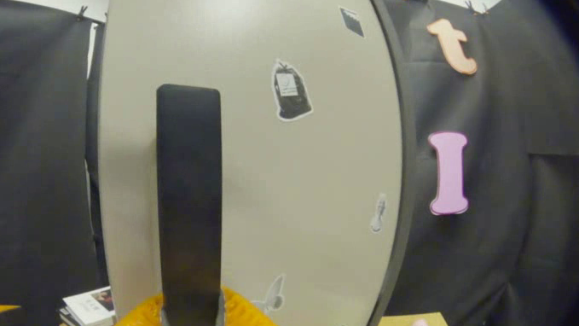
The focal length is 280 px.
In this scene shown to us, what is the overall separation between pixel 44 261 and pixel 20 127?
1.172ft

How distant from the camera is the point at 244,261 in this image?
0.482 ft

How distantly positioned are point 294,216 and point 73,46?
0.663 metres

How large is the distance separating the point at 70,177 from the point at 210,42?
0.547 metres

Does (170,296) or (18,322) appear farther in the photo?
(18,322)

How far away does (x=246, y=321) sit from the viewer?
0.321 ft

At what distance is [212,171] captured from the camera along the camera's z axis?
10.8cm

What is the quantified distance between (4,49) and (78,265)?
0.615 metres

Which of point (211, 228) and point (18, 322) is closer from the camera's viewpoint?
point (211, 228)

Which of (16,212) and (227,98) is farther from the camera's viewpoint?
(16,212)

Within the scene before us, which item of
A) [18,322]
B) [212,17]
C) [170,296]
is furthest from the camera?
[18,322]

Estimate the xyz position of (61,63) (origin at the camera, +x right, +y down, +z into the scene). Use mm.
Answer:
(-485, -286, 426)

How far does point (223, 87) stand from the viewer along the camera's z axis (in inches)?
5.57

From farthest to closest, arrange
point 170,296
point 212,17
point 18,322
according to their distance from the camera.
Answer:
point 18,322 → point 212,17 → point 170,296

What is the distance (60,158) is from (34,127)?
10.3cm

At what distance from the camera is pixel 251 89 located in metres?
0.152

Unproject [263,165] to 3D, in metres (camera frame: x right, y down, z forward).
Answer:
(-0.014, 0.002, 0.155)

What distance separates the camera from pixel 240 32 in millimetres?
150

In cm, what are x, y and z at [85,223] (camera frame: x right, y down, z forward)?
(-46.3, 15.7, 48.8)

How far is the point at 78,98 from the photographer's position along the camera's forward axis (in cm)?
46.4

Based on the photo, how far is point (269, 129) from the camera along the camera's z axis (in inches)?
6.22

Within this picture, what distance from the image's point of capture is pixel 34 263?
0.363 meters

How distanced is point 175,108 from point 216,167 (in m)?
0.032
